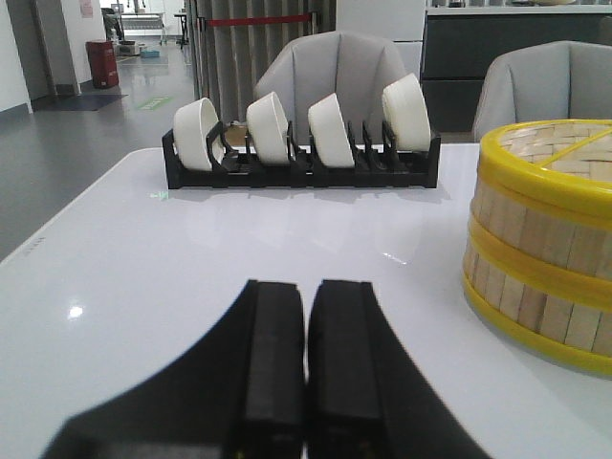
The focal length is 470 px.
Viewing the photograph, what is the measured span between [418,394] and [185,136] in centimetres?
64.7

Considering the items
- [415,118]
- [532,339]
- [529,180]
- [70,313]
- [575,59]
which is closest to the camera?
[529,180]

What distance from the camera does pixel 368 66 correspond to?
145.4 cm

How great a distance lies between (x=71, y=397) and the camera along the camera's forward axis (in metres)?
0.337

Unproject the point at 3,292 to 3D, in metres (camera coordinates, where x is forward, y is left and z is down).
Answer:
(0.461, 0.296, 0.082)

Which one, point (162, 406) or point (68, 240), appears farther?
point (68, 240)

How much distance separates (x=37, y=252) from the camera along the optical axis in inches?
21.01

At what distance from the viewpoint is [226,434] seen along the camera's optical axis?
0.209ft

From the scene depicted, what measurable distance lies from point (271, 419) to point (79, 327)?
39.2 centimetres

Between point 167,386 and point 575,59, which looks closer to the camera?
point 167,386

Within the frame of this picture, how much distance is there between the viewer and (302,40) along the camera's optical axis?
4.903 feet

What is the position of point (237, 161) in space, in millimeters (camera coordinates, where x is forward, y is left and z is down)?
(761, 112, -77)

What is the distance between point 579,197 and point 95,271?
1.472ft

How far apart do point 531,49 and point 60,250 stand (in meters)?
1.020

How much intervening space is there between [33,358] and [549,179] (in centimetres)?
41.3

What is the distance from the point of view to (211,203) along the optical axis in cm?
65.6

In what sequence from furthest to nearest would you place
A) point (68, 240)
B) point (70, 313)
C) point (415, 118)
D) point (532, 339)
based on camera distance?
point (415, 118) → point (68, 240) → point (70, 313) → point (532, 339)

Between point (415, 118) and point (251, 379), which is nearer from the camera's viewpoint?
point (251, 379)

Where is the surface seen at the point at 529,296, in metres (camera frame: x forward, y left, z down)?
(0.364, -0.172, 0.068)

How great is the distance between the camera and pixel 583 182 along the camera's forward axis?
319 mm

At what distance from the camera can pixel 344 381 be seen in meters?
0.080

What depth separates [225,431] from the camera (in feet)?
0.211

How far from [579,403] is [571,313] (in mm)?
61
